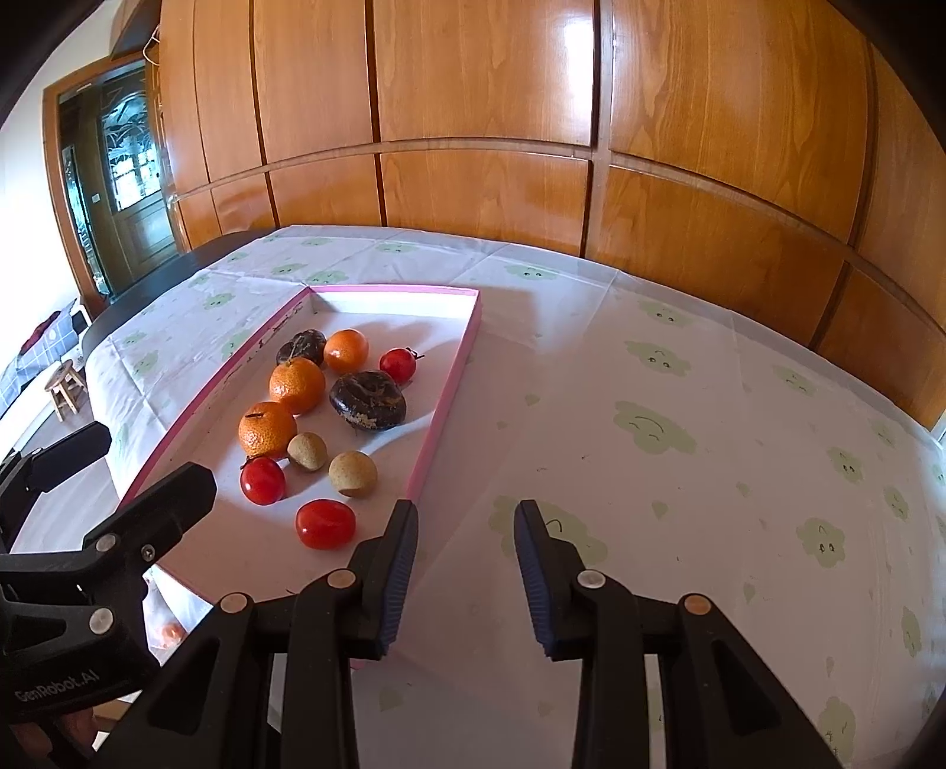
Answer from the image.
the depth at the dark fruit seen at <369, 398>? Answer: 21.2 cm
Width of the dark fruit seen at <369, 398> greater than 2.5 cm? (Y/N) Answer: Y
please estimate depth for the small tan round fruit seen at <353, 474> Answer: 18.5 cm
